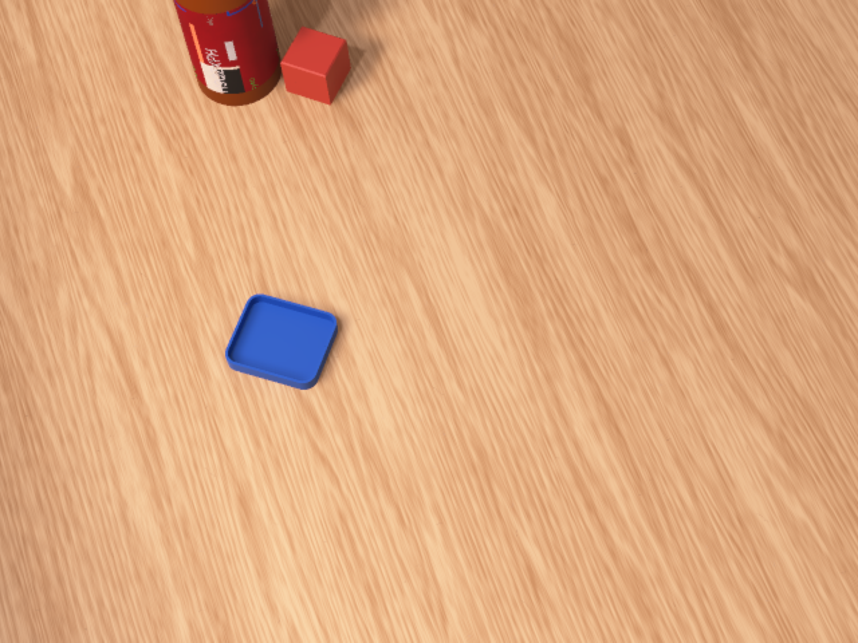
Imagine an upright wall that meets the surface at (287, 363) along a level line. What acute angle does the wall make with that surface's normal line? Approx. 0°
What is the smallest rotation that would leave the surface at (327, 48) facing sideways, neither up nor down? Approx. 90°
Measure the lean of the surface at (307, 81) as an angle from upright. Approx. 0°
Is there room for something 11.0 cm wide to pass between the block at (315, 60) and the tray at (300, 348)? Yes
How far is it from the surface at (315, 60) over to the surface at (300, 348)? Approx. 21.4 cm
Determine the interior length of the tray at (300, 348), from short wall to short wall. Approx. 6.0 cm
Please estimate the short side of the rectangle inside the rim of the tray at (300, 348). Approx. 5.1 cm
